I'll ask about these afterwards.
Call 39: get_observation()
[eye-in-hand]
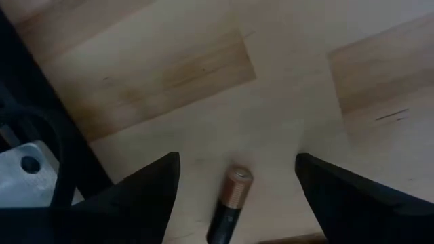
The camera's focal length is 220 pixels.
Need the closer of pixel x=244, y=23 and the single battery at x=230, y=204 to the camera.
pixel x=244, y=23
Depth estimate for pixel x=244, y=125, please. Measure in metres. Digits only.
0.103
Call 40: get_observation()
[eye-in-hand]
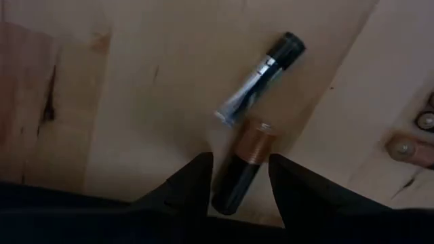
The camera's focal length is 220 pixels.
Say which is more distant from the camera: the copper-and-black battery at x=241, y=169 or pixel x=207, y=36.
copper-and-black battery at x=241, y=169
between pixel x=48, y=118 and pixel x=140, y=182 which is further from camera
pixel x=140, y=182
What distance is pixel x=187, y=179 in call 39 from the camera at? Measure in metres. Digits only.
0.121
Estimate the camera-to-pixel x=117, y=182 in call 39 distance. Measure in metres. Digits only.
0.130
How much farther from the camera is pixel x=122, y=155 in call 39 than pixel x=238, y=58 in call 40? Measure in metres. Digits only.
0.033
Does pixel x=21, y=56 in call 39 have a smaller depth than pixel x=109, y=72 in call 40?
no
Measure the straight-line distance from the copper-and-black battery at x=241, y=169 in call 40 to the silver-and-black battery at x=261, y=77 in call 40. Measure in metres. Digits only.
0.044
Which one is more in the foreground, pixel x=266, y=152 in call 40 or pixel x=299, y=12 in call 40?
pixel x=299, y=12 in call 40
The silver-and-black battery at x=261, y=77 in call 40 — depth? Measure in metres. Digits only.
0.091
